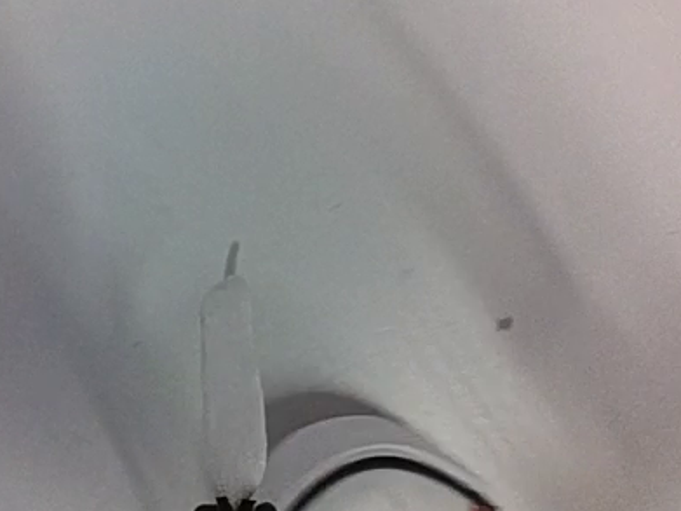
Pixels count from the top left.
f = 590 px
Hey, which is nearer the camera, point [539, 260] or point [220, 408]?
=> point [220, 408]
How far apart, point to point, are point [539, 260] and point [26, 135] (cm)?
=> roughly 19.8cm
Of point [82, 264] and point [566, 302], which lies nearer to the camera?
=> point [82, 264]
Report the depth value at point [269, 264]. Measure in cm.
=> roughly 20.1cm
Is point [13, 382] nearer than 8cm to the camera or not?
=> no
